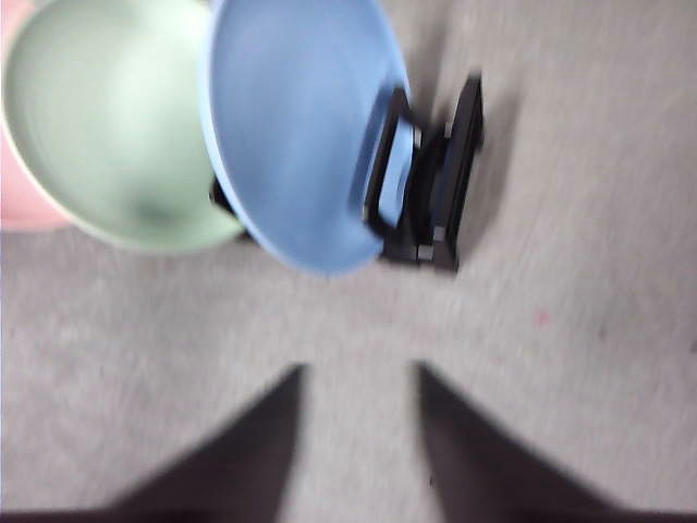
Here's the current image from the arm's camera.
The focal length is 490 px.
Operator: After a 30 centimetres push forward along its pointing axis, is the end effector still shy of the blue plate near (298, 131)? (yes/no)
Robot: No
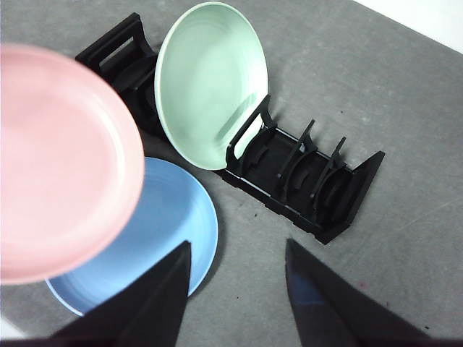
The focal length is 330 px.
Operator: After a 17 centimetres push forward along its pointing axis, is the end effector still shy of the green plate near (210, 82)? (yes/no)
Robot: Yes
